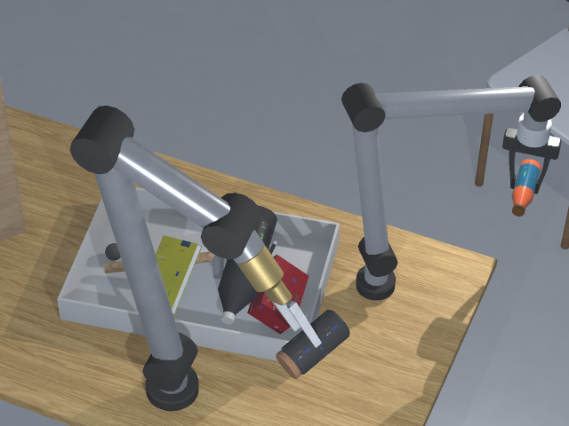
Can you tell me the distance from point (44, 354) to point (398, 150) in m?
2.010

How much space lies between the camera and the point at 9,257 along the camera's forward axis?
12.627 feet

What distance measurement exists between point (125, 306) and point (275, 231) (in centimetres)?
43.5

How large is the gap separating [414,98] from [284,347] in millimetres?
612

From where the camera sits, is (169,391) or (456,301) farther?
(456,301)

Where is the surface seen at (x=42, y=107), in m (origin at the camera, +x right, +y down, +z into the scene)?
(-0.855, -0.372, 5.451)

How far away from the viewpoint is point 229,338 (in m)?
3.613

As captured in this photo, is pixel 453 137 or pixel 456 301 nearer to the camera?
pixel 456 301

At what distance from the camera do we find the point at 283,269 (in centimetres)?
370.7

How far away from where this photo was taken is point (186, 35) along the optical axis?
5.730 meters

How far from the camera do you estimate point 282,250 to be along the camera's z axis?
3.869 meters

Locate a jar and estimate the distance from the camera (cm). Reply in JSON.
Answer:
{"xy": [305, 350], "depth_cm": 320.8}

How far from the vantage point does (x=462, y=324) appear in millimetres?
3714

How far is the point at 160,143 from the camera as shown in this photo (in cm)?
533.3

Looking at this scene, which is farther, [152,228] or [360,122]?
[152,228]

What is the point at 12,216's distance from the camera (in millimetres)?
3850

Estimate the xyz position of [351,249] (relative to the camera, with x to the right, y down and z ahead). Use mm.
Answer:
(168, 93, 3877)

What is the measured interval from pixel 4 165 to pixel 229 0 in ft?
7.565
